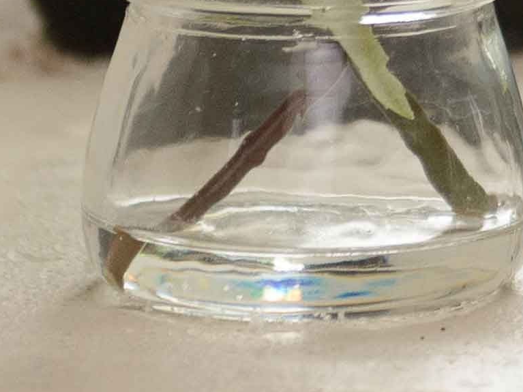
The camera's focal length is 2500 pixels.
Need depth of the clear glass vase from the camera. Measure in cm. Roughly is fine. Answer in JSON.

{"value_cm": 45}

